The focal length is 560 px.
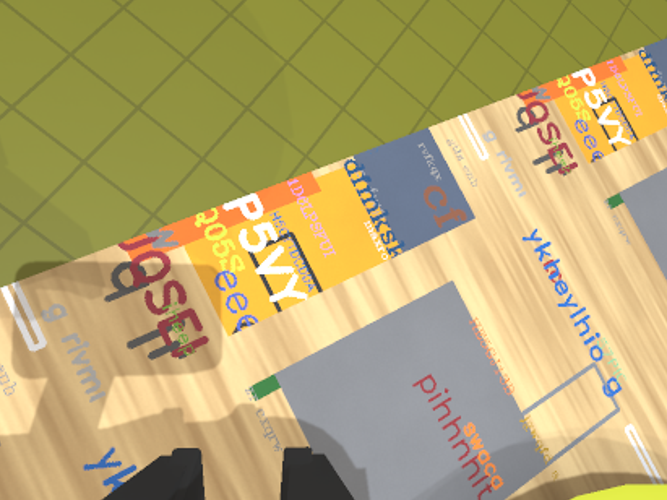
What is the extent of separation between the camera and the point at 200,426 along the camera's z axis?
0.523ft

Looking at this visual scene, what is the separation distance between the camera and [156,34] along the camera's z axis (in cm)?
19.3

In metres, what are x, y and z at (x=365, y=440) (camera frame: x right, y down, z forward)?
(0.010, 0.062, 0.177)

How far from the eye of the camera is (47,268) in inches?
6.18

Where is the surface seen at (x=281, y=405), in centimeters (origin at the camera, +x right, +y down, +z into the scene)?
(-1.6, 4.9, 17.0)

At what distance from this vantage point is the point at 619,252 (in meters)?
0.244

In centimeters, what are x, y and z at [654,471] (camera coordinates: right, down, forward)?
(12.4, 8.6, 21.8)

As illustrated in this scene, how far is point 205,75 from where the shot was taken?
195 millimetres

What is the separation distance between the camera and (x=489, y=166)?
23.1 cm

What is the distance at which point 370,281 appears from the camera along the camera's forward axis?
195 mm

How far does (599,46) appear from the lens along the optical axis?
27.9cm

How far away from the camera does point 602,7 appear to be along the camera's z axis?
0.288 meters
